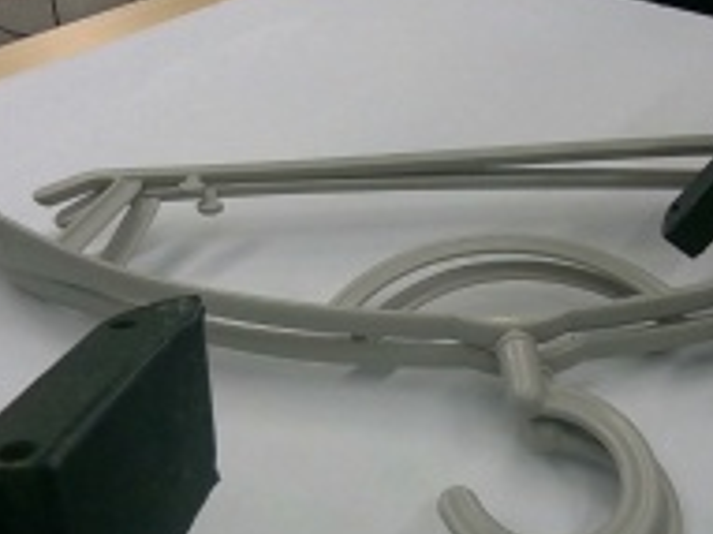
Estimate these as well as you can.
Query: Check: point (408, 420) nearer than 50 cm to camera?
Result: yes
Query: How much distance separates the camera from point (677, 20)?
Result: about 54.6 cm
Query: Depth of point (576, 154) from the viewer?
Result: about 34.0 cm
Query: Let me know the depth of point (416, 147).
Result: about 41.9 cm
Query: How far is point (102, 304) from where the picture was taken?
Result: about 30.6 cm
